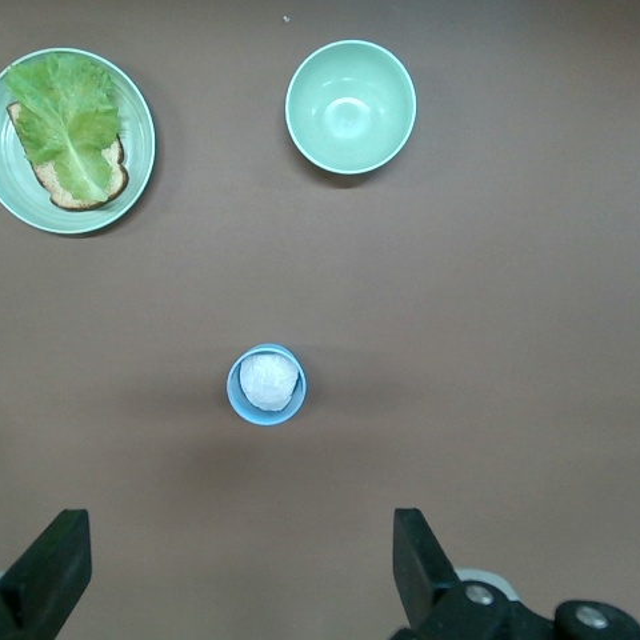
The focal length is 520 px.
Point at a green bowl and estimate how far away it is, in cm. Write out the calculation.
Position in the image: (350, 107)
Edge pixels: (350, 40), (350, 174)
Apparent size = 174 − 40 = 134 px
Physical size ≈ 13.5 cm
Depth = focal length × physical size ÷ apparent size = 520 × 13.5 ÷ 134 = 52.4 cm
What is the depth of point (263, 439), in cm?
62.7
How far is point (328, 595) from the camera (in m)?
0.65
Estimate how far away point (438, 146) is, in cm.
58.4
